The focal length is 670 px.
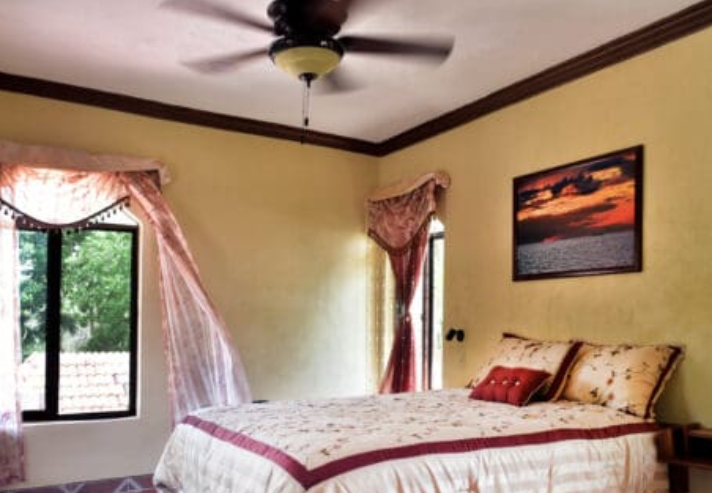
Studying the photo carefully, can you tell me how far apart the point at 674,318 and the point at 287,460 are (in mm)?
2163

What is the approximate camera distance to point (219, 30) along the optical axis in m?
3.70

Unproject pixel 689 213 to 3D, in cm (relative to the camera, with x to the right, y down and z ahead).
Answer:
(170, -17, 336)

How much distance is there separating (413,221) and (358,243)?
0.73 metres

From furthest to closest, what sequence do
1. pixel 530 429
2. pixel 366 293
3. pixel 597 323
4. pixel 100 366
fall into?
pixel 366 293 → pixel 100 366 → pixel 597 323 → pixel 530 429

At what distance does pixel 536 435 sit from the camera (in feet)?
9.14

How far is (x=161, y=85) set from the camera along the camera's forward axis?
4.66 metres

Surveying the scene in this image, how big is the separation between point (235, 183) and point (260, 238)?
1.57 ft

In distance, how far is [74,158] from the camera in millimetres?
4612

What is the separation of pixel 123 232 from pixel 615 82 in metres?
3.45

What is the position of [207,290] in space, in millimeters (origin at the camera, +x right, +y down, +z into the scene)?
(-1123, 336, 5087)

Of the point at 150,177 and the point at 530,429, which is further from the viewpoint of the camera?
the point at 150,177

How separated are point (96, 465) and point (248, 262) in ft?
5.96

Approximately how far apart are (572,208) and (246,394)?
2.72 m

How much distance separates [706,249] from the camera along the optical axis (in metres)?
3.25

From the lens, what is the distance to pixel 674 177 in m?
3.44

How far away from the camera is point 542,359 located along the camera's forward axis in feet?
12.5

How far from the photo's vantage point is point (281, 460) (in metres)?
2.46

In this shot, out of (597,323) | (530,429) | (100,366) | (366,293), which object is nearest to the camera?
(530,429)

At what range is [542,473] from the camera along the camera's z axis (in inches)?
107

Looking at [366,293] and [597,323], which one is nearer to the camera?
[597,323]

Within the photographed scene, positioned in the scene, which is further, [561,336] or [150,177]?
[150,177]

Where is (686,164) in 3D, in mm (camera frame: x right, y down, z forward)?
(1697, -421, 3386)
